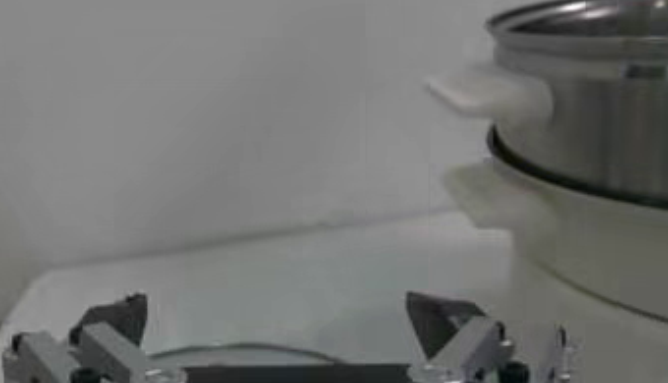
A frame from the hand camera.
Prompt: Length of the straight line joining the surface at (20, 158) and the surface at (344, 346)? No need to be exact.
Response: 376 mm

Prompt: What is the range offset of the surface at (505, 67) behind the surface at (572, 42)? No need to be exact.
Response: 46 mm

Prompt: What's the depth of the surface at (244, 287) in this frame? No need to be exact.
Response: 584 mm

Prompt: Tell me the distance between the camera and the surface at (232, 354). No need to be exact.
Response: 478 mm

